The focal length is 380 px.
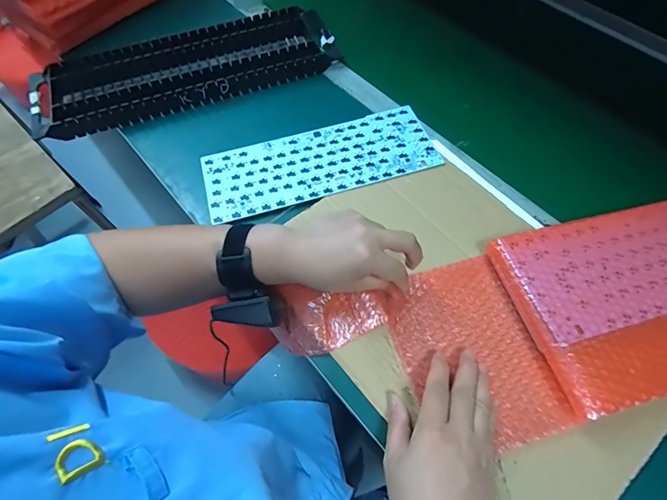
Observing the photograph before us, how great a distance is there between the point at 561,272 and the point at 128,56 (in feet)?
2.175

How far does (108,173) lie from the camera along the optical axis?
4.711 ft

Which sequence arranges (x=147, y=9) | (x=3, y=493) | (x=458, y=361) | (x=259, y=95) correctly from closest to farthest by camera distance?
(x=3, y=493), (x=458, y=361), (x=259, y=95), (x=147, y=9)

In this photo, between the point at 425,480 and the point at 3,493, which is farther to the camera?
the point at 425,480

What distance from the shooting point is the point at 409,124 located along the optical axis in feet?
1.767

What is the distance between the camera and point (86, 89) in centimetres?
57.9

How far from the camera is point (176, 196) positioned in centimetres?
49.6

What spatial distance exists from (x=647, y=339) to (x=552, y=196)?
66.2cm

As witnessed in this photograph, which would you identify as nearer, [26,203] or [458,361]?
[458,361]

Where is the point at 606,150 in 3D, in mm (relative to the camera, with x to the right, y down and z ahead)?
(598, -218, 823)

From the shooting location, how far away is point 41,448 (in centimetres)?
19.1

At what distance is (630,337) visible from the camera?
1.171 ft

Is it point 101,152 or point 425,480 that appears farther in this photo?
point 101,152

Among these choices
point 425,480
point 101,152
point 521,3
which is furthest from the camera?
point 101,152

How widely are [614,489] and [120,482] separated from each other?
39.5 centimetres

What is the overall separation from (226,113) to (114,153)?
1.095 m

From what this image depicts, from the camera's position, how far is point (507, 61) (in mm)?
857

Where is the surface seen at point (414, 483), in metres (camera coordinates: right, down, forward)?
(0.063, 0.182, 0.293)

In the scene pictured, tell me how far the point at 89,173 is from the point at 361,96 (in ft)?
4.132

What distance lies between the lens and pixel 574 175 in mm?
887

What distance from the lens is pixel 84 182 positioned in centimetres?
141.9

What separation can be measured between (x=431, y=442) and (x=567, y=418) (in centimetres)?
14.6

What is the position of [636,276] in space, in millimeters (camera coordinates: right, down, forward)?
(317, 28, 393)
